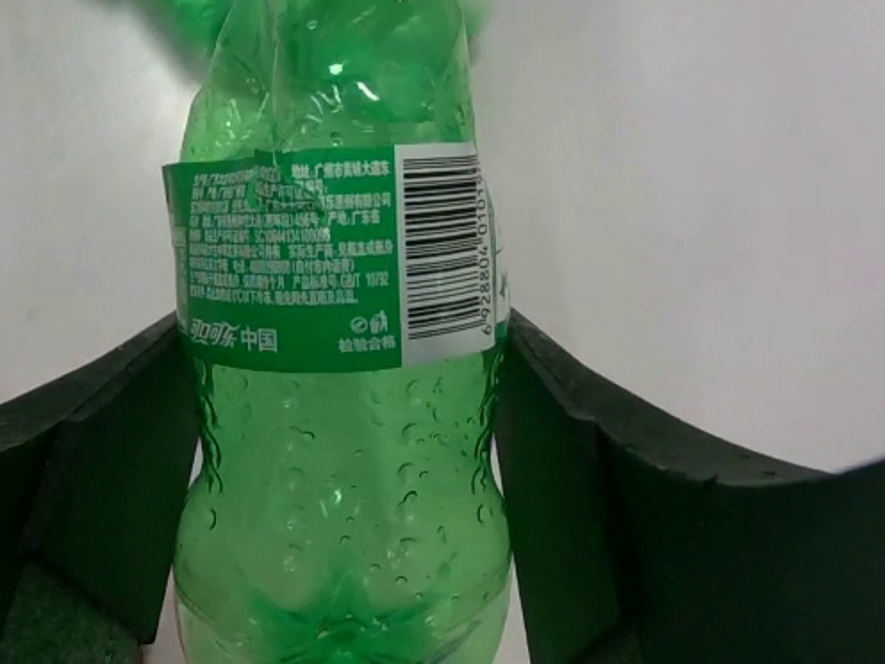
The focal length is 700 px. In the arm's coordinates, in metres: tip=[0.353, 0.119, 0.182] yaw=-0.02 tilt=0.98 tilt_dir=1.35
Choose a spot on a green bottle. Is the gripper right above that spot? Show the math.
Green bottle: pixel (345, 539)
Spot straight below the gripper: (347, 322)
Gap right in the picture ≈ -0.009 m
Gap up in the picture ≈ -0.031 m
Picture right, in the arm's axes = (cos(yaw), sin(yaw)) = (cos(-0.02), sin(-0.02)) = (1.000, -0.020)
Picture up, in the arm's axes = (-sin(yaw), cos(yaw)) = (0.020, 1.000)
Move = gap right · picture right + gap up · picture up = -0.009 · (1.000, -0.020) + (-0.031) · (0.020, 1.000) = (-0.010, -0.031) m
Target = tip + move = (0.353, 0.119) + (-0.010, -0.031) = (0.343, 0.088) m
Length of the move = √((-0.010)² + (-0.031)²) = 0.033 m
Lined up (within 0.02 m)? 0.033 ≥ 0.02, so no
